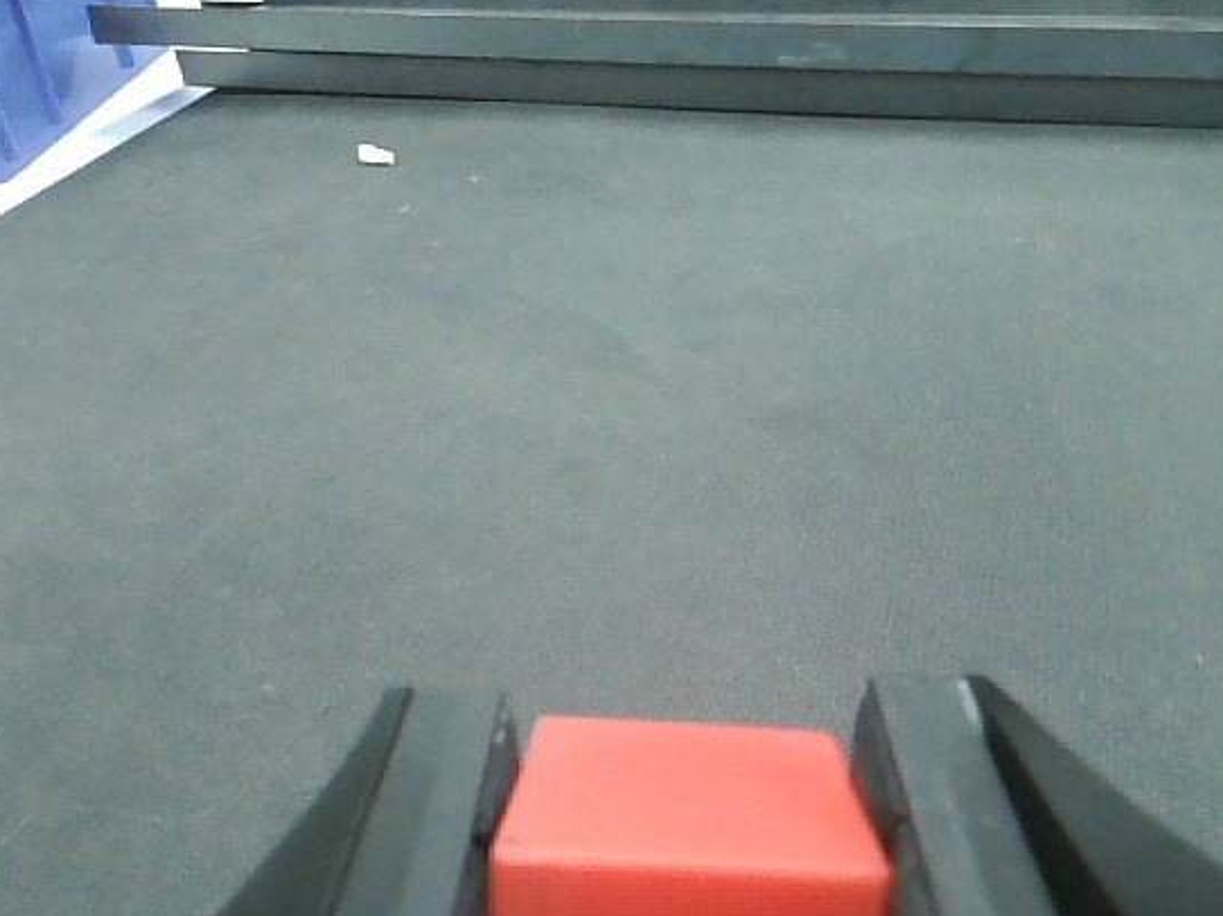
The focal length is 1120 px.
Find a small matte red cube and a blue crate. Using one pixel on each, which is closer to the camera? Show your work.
Small matte red cube: pixel (689, 872), depth ≈ 9.2 cm
Blue crate: pixel (28, 66), depth ≈ 110.6 cm
Compare the depths: 9.2 < 110.6
Answer: small matte red cube
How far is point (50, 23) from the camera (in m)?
1.115
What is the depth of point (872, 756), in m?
0.103
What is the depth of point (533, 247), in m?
0.814
